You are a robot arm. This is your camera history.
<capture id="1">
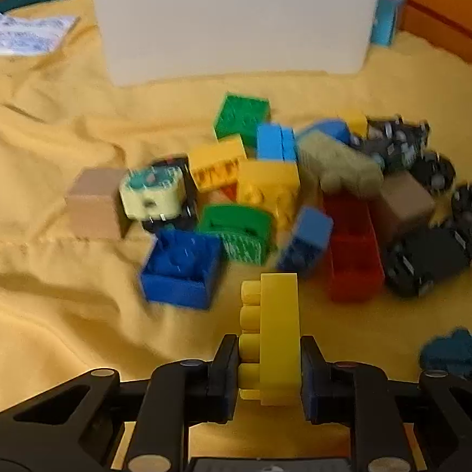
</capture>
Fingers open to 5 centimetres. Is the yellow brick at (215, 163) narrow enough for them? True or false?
true
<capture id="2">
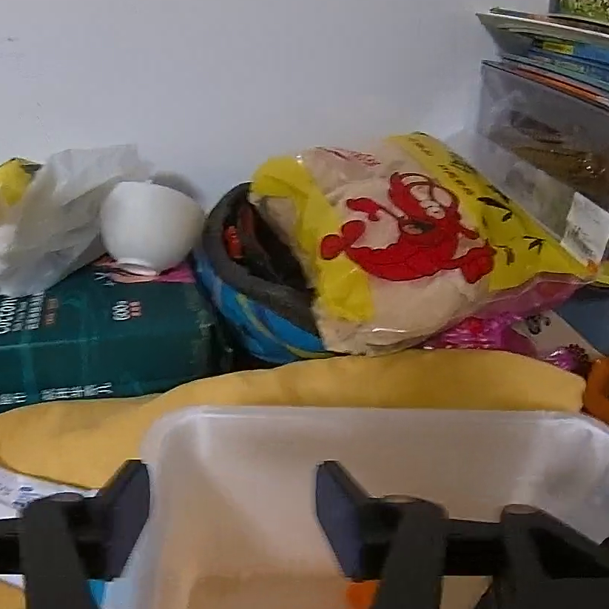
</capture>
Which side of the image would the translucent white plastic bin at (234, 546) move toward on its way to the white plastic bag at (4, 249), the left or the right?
left
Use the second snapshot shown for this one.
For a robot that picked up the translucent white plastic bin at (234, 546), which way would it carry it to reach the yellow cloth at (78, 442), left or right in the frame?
left
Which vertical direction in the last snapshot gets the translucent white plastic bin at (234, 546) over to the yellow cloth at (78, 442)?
up
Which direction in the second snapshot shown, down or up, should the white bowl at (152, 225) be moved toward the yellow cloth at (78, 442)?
down
